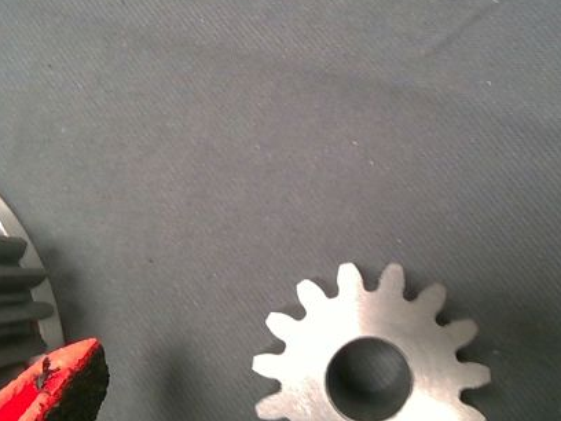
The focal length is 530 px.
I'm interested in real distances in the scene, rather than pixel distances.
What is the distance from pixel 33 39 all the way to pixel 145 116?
0.04 metres

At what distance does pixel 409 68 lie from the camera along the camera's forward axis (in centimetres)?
12.6

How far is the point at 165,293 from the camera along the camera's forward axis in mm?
130

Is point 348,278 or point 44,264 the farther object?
point 44,264

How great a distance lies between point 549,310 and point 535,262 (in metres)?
0.01

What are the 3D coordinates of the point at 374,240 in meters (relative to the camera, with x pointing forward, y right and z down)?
(0.123, 0.022, 0.007)

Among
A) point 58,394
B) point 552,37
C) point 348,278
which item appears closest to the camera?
point 58,394

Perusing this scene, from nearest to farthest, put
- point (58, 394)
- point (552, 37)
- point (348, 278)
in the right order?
1. point (58, 394)
2. point (348, 278)
3. point (552, 37)

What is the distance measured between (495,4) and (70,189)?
0.11m

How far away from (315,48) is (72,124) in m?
0.07

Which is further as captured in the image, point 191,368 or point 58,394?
point 191,368

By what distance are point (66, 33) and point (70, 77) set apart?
1.2 cm

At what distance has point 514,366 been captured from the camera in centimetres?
11.5

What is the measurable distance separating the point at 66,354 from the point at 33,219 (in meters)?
0.06

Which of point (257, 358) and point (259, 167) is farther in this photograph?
point (259, 167)

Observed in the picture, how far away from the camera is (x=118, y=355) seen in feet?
0.43

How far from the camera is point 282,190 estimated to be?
0.13 meters

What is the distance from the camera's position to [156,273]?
0.13m

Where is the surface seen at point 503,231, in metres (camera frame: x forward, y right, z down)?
(0.119, 0.052, 0.005)

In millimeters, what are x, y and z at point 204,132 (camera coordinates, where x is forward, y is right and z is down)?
(132, -19, -19)

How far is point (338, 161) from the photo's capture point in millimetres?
126

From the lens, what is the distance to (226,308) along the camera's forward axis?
12.7 centimetres

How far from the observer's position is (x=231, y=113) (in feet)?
0.43
